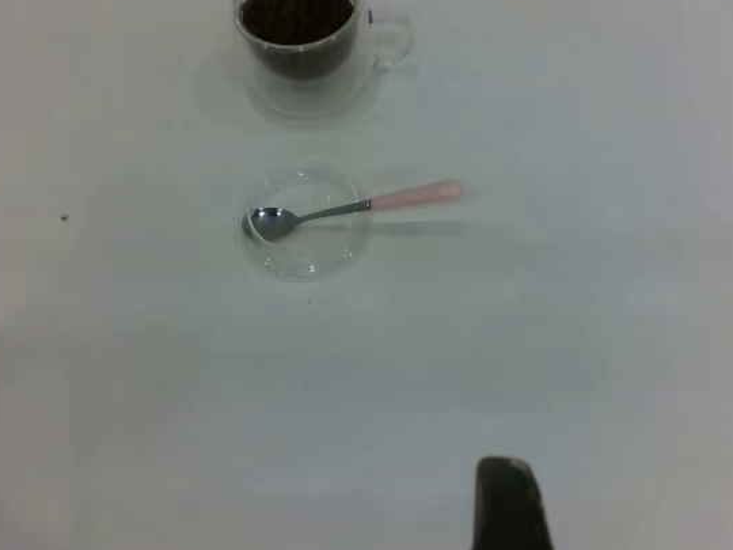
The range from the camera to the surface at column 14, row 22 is 26.2 inches.
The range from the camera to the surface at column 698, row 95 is 23.0 inches.
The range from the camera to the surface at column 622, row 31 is 24.4 inches.
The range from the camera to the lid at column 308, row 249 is 21.4 inches.
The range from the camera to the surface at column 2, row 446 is 19.2 inches.
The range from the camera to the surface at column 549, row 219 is 21.4 inches.
